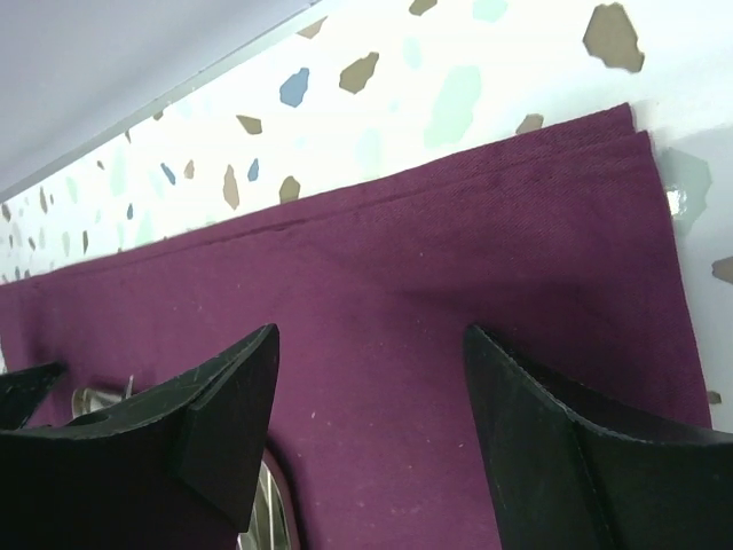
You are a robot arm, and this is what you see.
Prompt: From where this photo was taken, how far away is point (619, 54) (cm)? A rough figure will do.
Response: 11 cm

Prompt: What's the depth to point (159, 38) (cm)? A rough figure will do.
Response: 20 cm

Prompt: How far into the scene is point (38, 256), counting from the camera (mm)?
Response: 367 mm

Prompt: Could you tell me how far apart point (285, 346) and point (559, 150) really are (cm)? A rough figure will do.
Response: 14 cm

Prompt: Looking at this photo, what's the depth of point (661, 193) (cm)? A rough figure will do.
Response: 11 cm

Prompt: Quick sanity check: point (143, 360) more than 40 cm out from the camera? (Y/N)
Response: N

